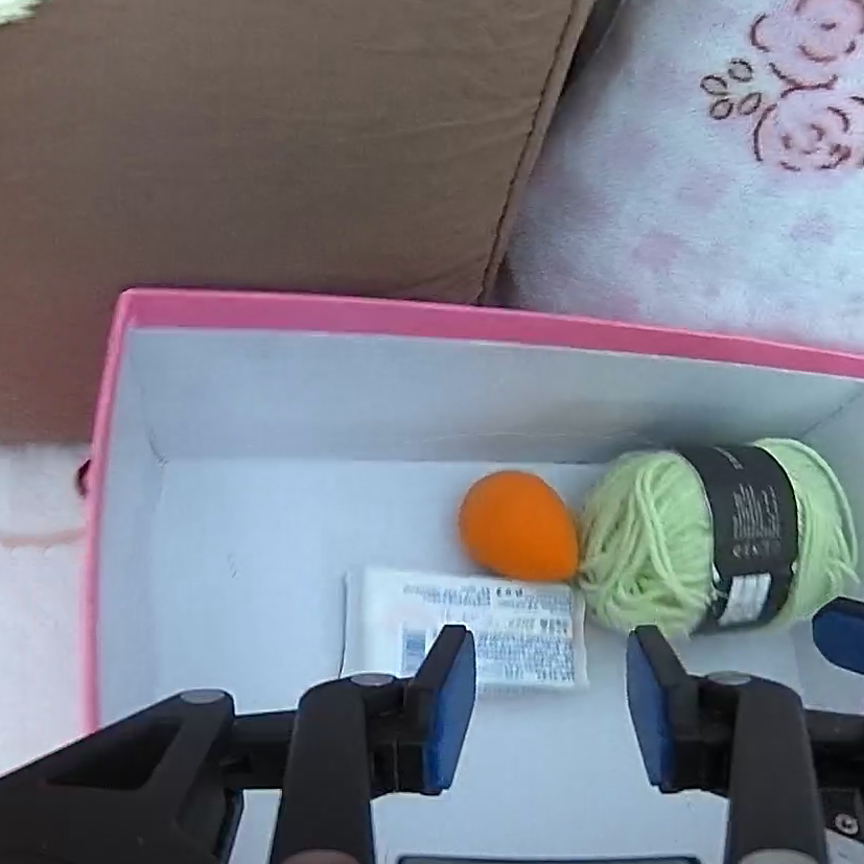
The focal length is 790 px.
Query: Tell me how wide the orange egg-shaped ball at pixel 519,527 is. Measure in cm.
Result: ~4.6cm.
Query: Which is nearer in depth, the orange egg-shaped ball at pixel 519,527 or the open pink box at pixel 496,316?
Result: The open pink box.
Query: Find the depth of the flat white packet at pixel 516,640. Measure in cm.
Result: ~28.7cm.
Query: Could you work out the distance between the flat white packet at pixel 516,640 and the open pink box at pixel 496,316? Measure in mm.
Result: ~122mm.
